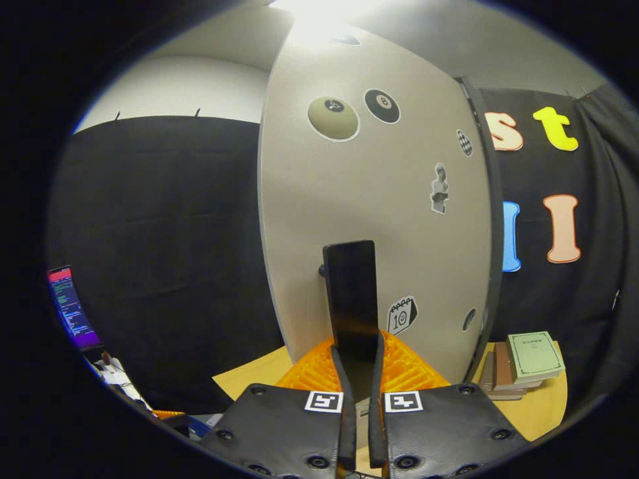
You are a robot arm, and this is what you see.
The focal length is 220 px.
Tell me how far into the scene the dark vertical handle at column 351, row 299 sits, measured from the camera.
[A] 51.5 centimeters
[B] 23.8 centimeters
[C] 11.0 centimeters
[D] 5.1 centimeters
[C]
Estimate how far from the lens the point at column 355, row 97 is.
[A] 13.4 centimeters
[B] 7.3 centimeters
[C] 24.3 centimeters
[A]
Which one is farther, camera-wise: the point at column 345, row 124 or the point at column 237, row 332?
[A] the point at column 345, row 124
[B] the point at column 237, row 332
[B]
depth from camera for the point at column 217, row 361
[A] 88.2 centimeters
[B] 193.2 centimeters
[A]
